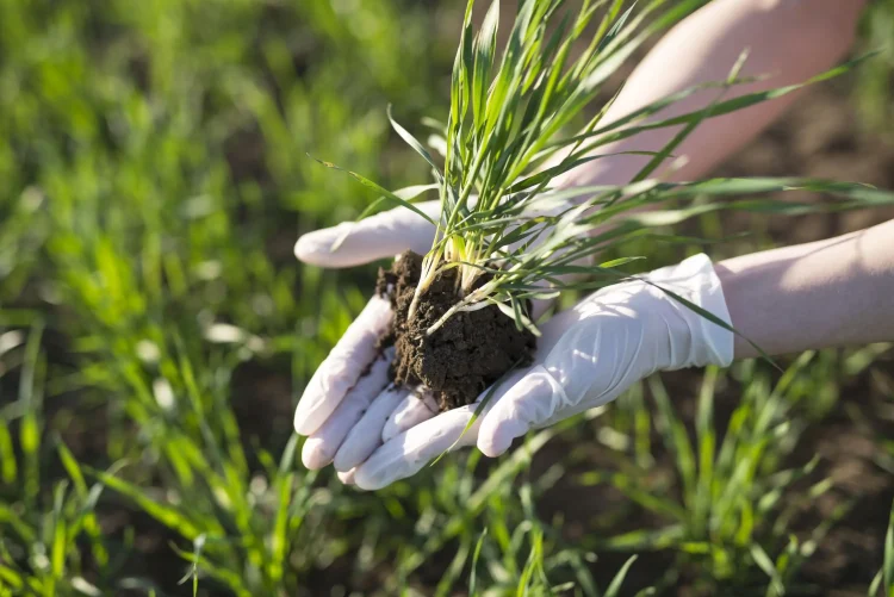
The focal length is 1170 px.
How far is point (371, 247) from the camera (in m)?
0.69
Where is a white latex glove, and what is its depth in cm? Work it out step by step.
Location: (528, 396)
Edge pixels: (299, 403), (728, 317)
Apparent size = √((728 − 299)² + (403 − 317)²) = 438 px
True size ≈ 23.4 cm
Depth = focal length × true size / apparent size = 1170 × 23.4 / 438 = 62.5 cm
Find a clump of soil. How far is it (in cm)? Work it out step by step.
Location: (452, 342)
Edge pixels: (378, 281), (498, 378)
Apparent size = √((498 − 378)² + (378 − 281)²) = 154 px
True size ≈ 8.2 cm
Depth = focal length × true size / apparent size = 1170 × 8.2 / 154 = 62.3 cm
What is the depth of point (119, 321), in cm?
80.7
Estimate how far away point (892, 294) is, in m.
0.60
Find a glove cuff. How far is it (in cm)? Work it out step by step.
Location: (699, 325)
Edge pixels: (684, 260), (712, 364)
Apparent size = √((712 − 684)² + (364 − 260)²) = 108 px
True size ≈ 5.7 cm
Depth = focal length × true size / apparent size = 1170 × 5.7 / 108 = 61.8 cm
